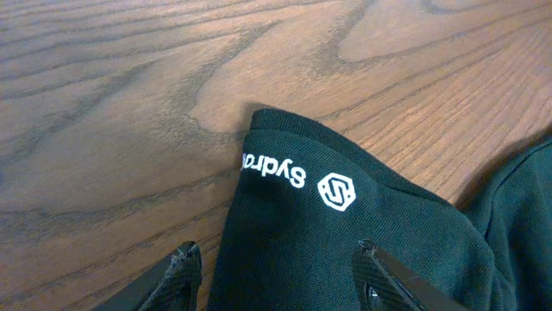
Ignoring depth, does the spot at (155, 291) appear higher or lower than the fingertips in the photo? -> In the photo, the spot at (155, 291) appears lower than the fingertips.
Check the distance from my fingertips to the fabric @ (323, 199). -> It measures 4.6 cm.
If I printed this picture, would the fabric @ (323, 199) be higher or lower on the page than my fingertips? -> In the picture, the fabric @ (323, 199) appears higher than the fingertips.
